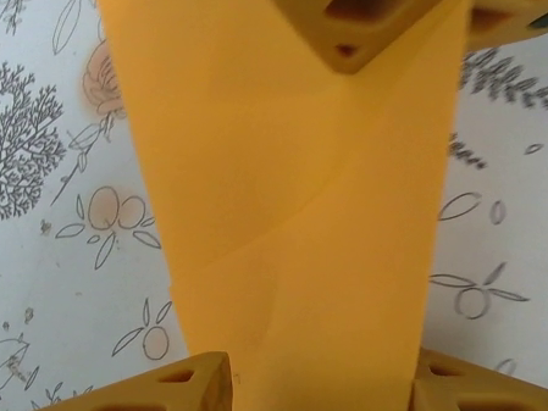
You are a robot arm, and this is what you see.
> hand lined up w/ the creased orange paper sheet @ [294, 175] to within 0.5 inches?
no
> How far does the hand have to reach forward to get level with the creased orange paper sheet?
1.3 inches
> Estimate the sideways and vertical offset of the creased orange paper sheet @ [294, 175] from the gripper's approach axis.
0.1 inches to the left, 1.1 inches up
